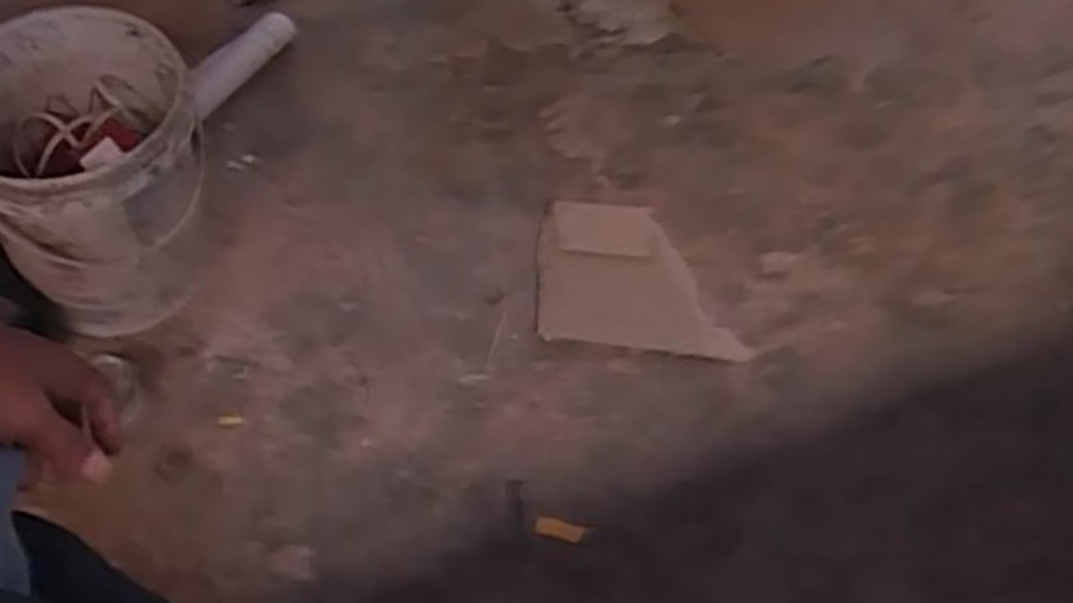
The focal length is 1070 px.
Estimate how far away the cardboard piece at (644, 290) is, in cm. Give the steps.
Edges: (536, 326), (754, 352)
True size ~ 31.9 cm
Size in pixels = sqrt((754 - 536)**2 + (352 - 326)**2) = 220 px
Distance = focal length * true size / size in pixels = 1070 * 31.9 / 220 = 155.2 cm
